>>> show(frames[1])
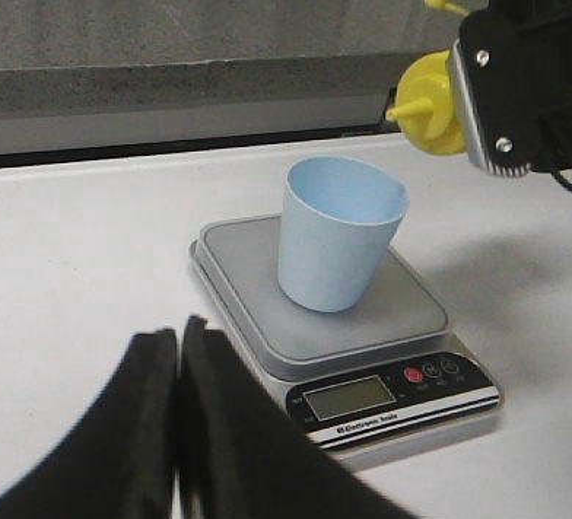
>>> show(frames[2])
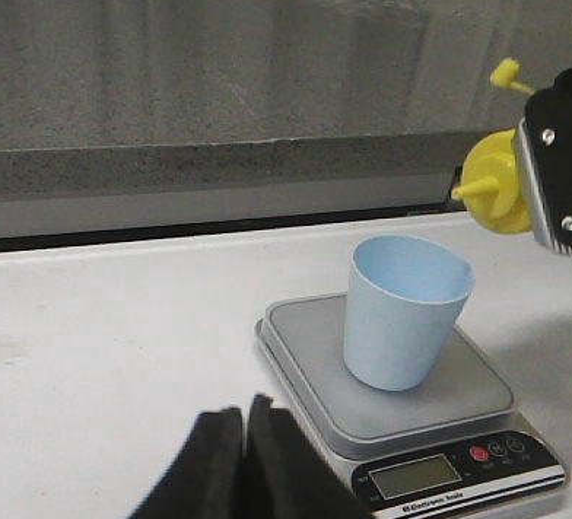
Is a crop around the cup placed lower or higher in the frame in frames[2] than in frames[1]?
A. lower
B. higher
A. lower
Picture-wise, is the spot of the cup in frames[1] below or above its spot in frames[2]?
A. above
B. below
A. above
